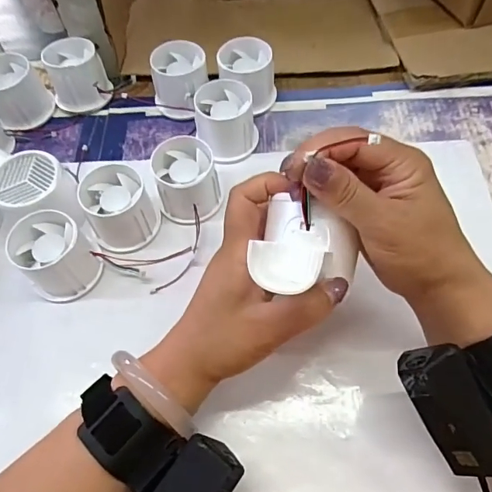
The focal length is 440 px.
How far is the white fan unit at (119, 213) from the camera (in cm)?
36.0
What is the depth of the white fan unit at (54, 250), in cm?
33.9
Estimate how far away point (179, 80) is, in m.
0.397
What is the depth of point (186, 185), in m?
0.345
